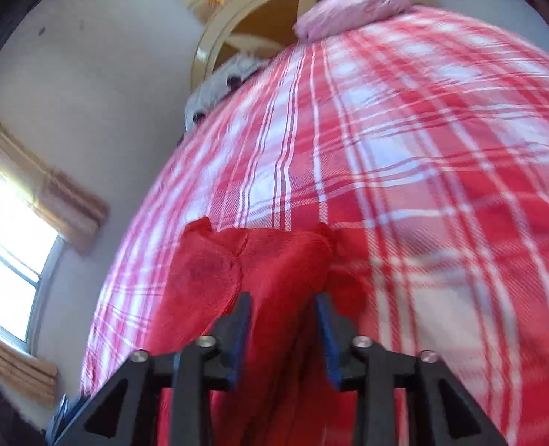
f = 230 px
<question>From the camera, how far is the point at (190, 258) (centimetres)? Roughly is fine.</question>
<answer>22 cm</answer>
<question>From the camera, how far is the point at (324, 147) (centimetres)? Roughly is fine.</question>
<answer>27 cm</answer>
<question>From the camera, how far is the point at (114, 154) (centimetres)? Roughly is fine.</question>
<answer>149 cm</answer>
